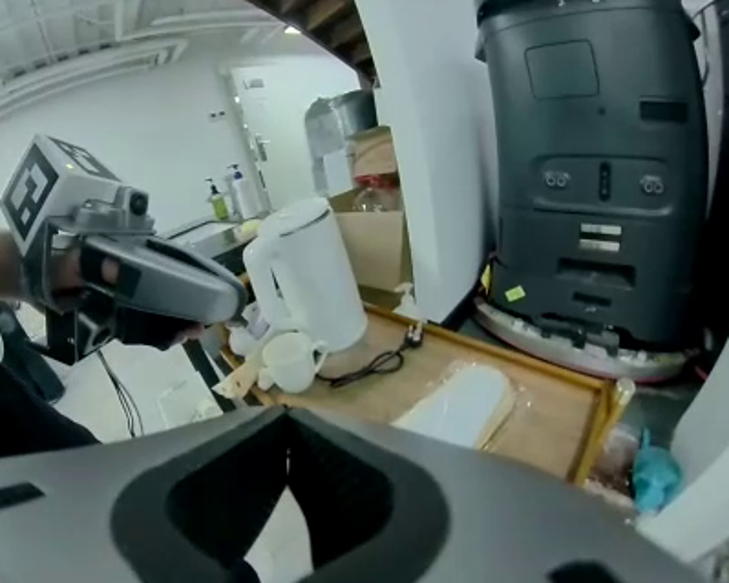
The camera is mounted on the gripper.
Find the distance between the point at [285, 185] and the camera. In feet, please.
11.0 feet
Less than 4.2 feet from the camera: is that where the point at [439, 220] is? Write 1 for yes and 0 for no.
1
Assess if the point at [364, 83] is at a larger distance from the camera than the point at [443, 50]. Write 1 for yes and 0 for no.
1
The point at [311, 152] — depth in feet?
6.6 feet
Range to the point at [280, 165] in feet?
10.6 feet
